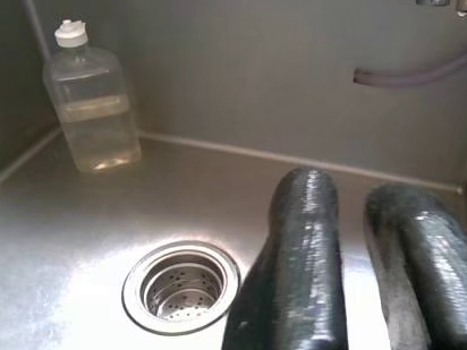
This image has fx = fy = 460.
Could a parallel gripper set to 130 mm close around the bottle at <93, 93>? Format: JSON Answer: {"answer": true}
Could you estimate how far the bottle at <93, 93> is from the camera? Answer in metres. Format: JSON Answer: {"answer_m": 0.474}
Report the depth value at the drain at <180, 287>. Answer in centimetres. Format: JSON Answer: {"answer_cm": 43.2}
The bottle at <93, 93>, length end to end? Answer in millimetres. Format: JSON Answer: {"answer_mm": 166}
